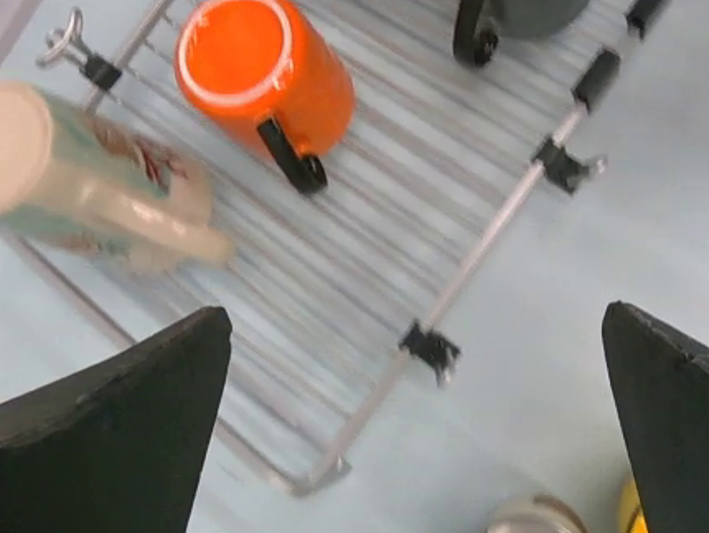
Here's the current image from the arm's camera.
Can I get the width of the orange mug? No need to be exact. Reply in plain English. Looks like 0.08 metres.
Check the length of the orange mug. No need to be exact. Reply in plain English. I'd guess 0.11 metres.
how far between the orange mug located at x=258, y=70 and the cup located at x=30, y=165
No need to be exact. Reply in plain English. Best guess: 0.12 metres.
